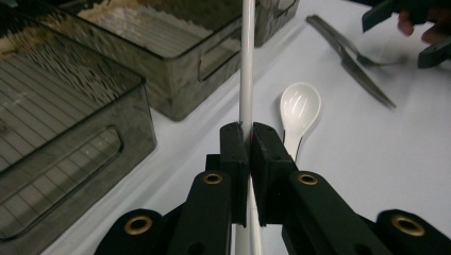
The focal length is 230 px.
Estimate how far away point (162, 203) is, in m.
0.187
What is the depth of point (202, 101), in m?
0.259
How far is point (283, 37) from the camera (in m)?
0.364
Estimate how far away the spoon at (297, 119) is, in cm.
23.7
